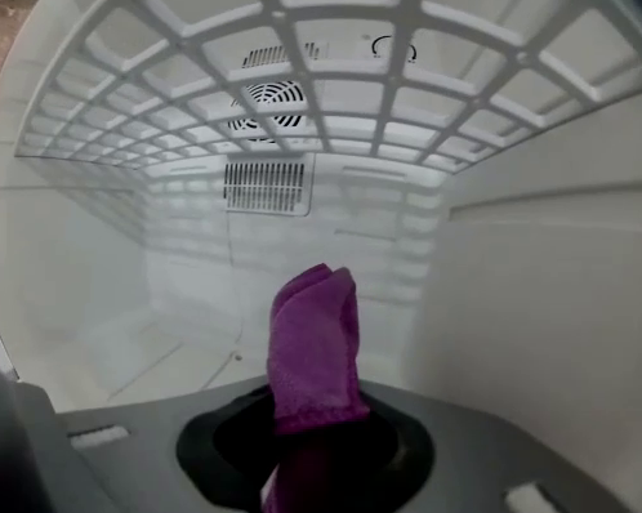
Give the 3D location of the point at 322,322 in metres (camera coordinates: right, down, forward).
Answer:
(0.001, 0.033, 0.094)

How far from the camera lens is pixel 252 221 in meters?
0.190

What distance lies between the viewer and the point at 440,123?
0.084 metres

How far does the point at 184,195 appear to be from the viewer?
19.6cm

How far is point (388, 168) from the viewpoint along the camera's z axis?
0.165m

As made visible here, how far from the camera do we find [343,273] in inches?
4.56

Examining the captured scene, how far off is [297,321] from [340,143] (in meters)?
0.134

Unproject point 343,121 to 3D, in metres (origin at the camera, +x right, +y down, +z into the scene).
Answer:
(0.022, -0.125, 0.165)

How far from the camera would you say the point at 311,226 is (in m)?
0.182

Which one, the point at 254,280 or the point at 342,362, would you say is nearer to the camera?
the point at 342,362

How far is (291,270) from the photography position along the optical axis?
0.616 feet

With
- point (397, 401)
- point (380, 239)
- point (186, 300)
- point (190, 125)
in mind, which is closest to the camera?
point (397, 401)

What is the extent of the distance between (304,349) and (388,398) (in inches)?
1.81

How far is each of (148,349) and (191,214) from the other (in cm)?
15.9

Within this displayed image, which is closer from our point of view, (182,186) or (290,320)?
(290,320)

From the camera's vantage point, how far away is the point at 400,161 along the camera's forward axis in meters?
0.145

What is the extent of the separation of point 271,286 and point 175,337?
13.4 centimetres

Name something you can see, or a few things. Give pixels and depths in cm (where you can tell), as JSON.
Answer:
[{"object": "fan", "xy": [271, 98]}, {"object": "purple cloth", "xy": [312, 343], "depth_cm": 8.7}]
